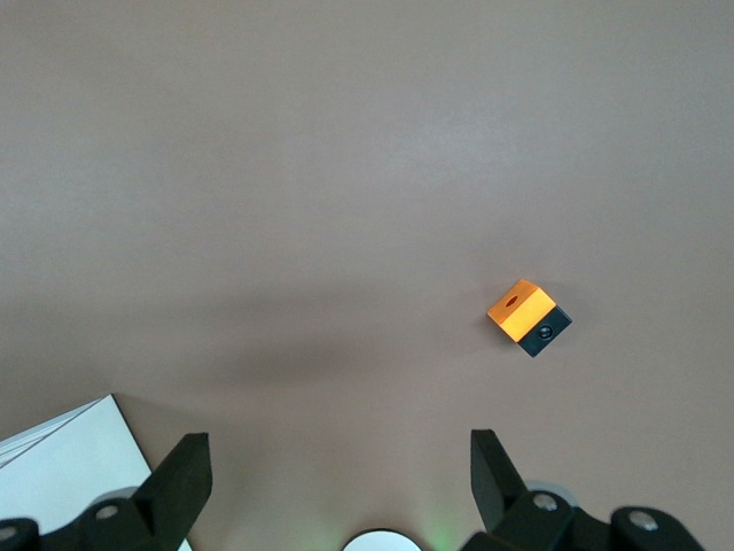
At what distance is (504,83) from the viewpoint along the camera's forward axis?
0.600m

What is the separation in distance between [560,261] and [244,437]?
54.6 cm

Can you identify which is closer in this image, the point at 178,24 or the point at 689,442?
the point at 178,24

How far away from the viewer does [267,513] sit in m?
0.713

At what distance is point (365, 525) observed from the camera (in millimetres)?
713

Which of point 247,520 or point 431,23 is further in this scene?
point 247,520

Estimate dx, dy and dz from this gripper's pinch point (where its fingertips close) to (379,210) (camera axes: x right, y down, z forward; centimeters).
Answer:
(2.4, -15.4, 46.8)

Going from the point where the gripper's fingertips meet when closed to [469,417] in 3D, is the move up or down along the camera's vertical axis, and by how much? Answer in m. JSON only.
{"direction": "down", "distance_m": 0.155}

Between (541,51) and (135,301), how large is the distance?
67.8cm

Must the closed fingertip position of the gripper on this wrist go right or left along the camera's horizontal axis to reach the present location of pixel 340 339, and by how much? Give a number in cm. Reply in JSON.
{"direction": "left", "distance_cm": 3.3}

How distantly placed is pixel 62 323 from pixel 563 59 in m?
0.819

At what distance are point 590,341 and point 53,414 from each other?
32.90 inches

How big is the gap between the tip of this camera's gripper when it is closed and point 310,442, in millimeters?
569

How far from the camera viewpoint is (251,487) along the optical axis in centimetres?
70.6

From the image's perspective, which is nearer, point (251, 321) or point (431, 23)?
point (431, 23)

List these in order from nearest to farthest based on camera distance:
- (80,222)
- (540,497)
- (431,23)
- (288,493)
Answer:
(540,497), (431,23), (80,222), (288,493)

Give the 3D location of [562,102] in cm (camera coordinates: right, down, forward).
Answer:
(26.4, -23.8, 60.2)

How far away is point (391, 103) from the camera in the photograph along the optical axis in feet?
1.996

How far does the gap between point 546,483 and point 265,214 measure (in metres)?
0.600

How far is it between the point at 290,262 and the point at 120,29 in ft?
1.284

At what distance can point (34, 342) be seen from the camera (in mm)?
676

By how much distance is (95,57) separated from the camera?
60.7cm

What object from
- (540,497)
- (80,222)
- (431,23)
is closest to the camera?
(540,497)

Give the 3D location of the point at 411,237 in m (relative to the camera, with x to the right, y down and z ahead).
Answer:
(0.059, -0.058, 0.636)

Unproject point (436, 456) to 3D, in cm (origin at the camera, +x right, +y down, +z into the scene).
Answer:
(10.4, 27.9, 69.0)

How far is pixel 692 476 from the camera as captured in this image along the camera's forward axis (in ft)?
2.247

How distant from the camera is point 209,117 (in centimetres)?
61.7
